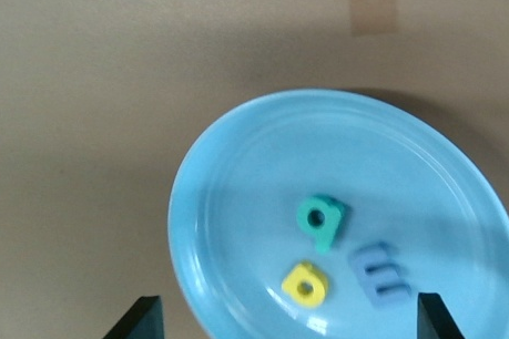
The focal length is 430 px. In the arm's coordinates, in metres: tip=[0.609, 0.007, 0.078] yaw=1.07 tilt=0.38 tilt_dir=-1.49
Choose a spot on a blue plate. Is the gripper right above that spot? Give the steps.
Blue plate: pixel (287, 146)
Spot straight below the gripper: (347, 211)
Gap right in the picture ≈ -0.033 m
Gap up in the picture ≈ 0.035 m
Picture right, in the arm's axes = (cos(yaw), sin(yaw)) = (cos(1.07), sin(1.07)) = (0.480, 0.877)
Picture up, in the arm's axes = (-sin(yaw), cos(yaw)) = (-0.877, 0.480)
Move = gap right * picture right + gap up * picture up = -0.033 * (0.480, 0.877) + 0.035 * (-0.877, 0.480) = (-0.047, -0.012) m
New position = tip + move = (0.609, 0.007) + (-0.047, -0.012) = (0.562, -0.005) m
Distance to move = sqrt((-0.047)^2 + (-0.012)^2) = 0.049 m
Lined up (within 0.02 m)? 0.049 >= 0.02, so no
